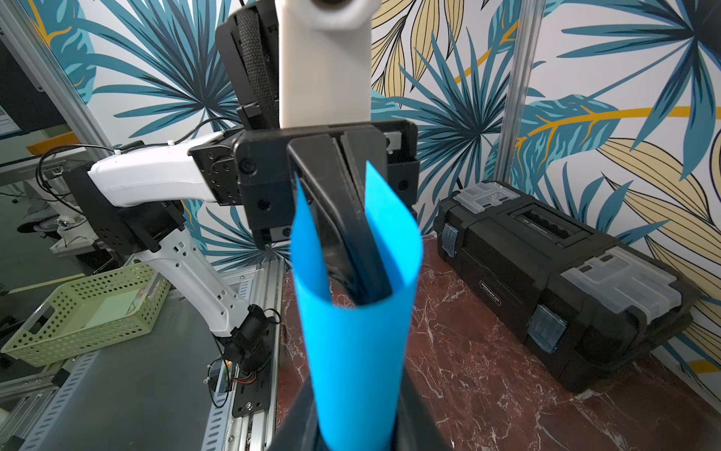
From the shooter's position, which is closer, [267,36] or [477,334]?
[267,36]

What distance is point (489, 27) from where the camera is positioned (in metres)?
0.589

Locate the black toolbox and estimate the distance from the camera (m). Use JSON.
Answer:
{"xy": [547, 254], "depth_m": 0.451}

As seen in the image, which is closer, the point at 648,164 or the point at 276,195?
the point at 276,195

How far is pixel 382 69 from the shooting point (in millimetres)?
592

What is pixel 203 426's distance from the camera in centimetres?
48.3

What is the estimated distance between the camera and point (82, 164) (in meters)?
0.298

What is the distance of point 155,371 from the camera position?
0.582 m

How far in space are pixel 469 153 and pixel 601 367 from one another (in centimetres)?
55.0

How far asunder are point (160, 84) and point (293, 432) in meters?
0.699

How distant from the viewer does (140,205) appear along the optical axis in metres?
0.343

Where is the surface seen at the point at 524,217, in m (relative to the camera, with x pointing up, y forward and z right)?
(0.010, 0.539, 0.363)

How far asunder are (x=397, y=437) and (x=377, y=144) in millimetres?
99

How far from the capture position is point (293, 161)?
11.2 cm

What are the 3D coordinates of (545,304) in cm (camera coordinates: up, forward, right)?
(-12.8, 42.3, 31.9)

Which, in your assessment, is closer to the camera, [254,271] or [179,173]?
[179,173]

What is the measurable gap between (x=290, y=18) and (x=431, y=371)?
56.3 cm

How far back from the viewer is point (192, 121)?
0.583 meters

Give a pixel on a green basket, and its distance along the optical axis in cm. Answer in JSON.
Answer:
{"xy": [89, 309], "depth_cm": 75.7}
